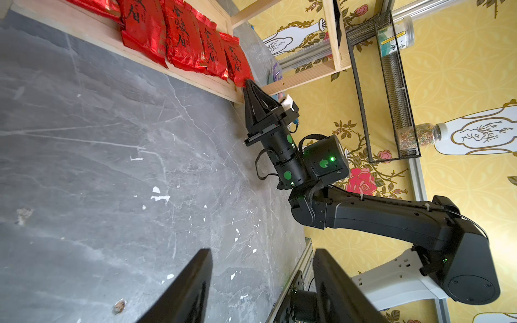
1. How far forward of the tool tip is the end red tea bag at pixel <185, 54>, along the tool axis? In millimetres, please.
194 mm.
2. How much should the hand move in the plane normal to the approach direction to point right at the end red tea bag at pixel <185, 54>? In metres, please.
Left 0.092 m, up 0.093 m.
